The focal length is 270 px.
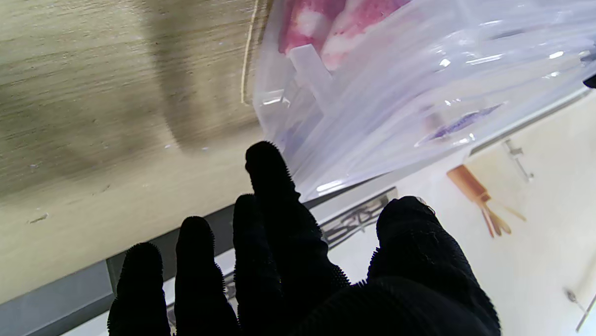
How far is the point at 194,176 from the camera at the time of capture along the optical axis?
0.27 meters

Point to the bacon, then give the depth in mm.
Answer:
(351, 21), 130 mm

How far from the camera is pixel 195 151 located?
220mm

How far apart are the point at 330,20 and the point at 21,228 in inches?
10.45

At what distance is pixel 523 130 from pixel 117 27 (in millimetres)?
845

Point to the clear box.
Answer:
[421,75]

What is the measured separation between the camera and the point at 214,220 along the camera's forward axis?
1.462ft

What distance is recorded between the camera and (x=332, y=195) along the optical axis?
0.51 metres

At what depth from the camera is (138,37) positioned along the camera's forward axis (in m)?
0.11

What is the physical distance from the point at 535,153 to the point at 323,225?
56.0 cm

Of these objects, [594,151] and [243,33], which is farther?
[594,151]

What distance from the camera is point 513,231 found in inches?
22.30

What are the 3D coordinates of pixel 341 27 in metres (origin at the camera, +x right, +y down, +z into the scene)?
(0.020, -0.068, 0.132)

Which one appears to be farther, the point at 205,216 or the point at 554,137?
the point at 554,137

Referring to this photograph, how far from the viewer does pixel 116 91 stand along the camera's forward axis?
0.12 metres

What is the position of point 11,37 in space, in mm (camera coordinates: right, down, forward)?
(-95, -44, 83)

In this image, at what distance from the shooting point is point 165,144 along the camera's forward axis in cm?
18.8

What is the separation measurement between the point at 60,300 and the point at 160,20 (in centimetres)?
45.2

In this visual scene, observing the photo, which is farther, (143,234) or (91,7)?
(143,234)
